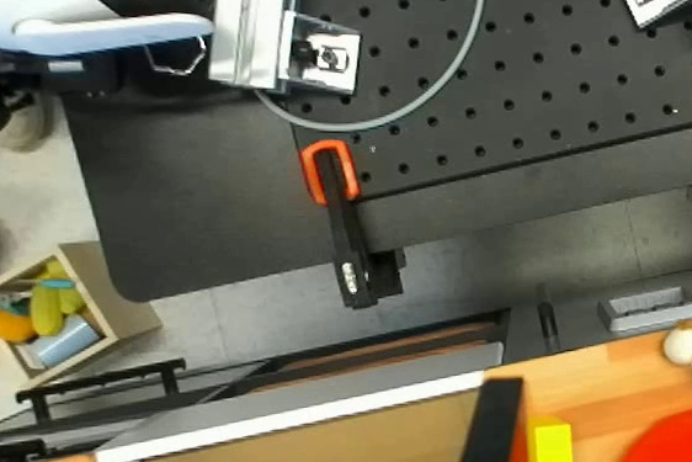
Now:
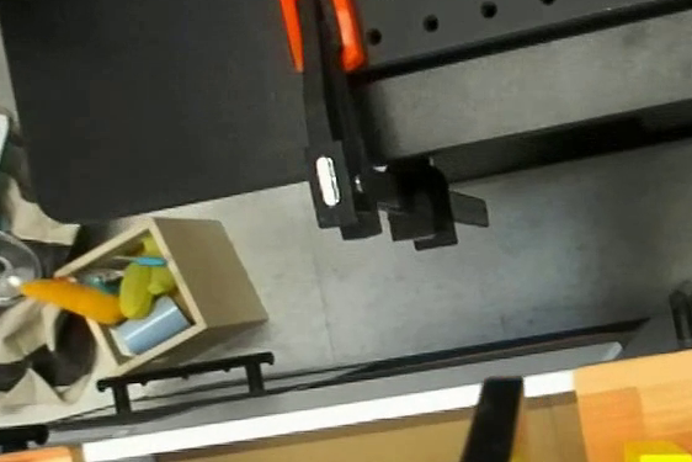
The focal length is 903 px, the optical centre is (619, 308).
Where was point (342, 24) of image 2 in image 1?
[346, 170]
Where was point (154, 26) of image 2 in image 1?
[199, 165]
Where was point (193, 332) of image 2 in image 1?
[105, 344]
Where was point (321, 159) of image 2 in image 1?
[345, 264]
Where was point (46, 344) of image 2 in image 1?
out of view
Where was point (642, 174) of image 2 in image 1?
hidden
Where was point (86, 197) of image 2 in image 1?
[152, 283]
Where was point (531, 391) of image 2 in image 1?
[451, 387]
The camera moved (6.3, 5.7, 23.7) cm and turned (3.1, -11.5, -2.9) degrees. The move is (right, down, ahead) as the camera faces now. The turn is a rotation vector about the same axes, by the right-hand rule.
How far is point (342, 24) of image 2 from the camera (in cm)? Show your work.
Match in image 1: (346, 170)
Lens distortion: small
With the camera's turn undone = (346, 170) rotated by (-3.1, 11.5, 2.9) degrees = (542, 216)
Parallax in x = 542 - 342 = 200 px
Pixels from centre = 542 - 619 = -77 px
Depth = (focal length · move right - pixels from centre · move ahead) / parallax = (903 · 6.3 - (-77) · 23.7) / 200 = (5688.9 - (-1824.9)) / 200 = 7513.8 / 200 = 37.6 cm
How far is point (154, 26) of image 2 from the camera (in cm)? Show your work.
Match in image 1: (199, 165)
Lens distortion: small
With the camera's turn undone = (199, 165) rotated by (-3.1, 11.5, 2.9) degrees = (411, 208)
Parallax in x = 411 - 154 = 257 px
Pixels from centre = 411 - 619 = -208 px
Depth = (focal length · move right - pixels from centre · move ahead) / parallax = (903 · 6.3 - (-208) · 23.7) / 257 = (5688.9 - (-4929.6)) / 257 = 10618.5 / 257 = 41.3 cm
